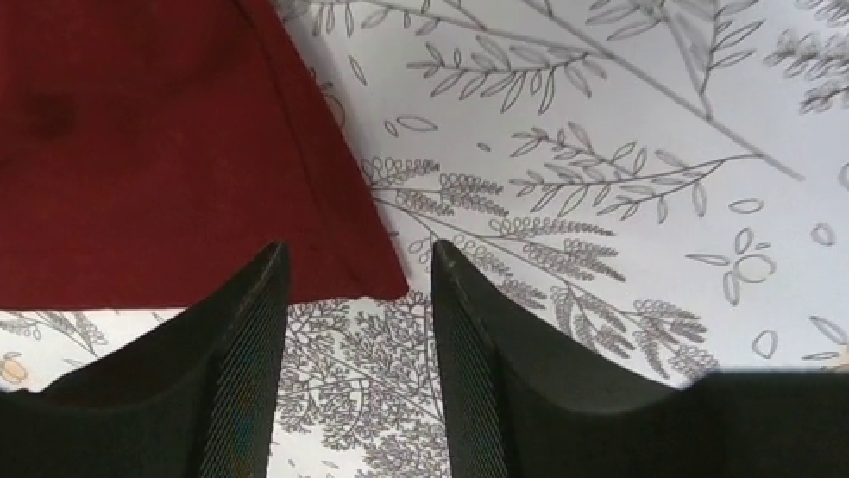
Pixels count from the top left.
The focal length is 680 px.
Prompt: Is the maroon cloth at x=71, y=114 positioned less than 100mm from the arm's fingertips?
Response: yes

